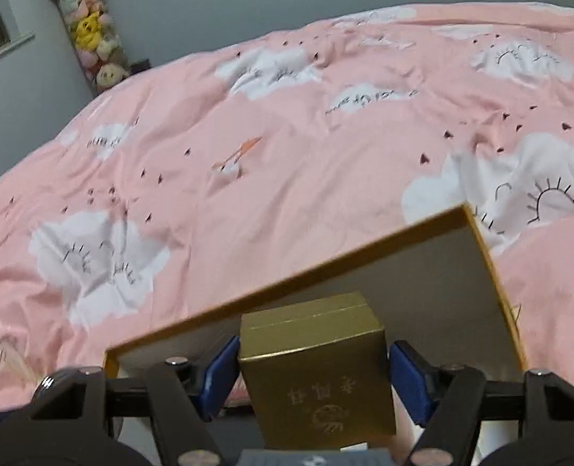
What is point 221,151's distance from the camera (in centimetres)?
62.0

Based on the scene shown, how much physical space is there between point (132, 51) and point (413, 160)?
2.260m

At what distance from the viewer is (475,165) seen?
38.2 centimetres

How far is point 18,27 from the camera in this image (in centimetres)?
151.7

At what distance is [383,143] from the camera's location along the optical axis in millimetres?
431

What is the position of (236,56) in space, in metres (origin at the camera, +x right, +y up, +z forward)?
(-0.123, 0.411, 0.855)

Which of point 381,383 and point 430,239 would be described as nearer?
point 381,383

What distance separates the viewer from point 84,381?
0.081 meters

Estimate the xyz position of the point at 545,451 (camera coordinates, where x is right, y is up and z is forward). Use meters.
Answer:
(0.043, -0.037, 0.049)

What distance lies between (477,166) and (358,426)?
1.108 ft

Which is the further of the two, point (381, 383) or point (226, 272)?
point (226, 272)

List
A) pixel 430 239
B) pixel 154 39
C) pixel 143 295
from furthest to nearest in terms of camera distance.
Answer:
pixel 154 39
pixel 143 295
pixel 430 239

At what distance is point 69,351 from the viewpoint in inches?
16.41

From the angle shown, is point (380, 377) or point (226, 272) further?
point (226, 272)

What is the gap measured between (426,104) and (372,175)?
0.727 feet

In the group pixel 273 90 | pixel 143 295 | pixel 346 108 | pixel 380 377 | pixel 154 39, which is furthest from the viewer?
pixel 154 39

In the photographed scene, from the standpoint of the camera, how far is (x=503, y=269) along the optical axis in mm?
265

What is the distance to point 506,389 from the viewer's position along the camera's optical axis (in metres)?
0.084

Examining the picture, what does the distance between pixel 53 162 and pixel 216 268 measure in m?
0.651

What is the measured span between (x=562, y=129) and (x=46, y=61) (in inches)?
91.31

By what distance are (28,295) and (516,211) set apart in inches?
22.87

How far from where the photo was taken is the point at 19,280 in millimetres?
462

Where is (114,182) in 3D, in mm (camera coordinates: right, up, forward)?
(-313, 93, 670)
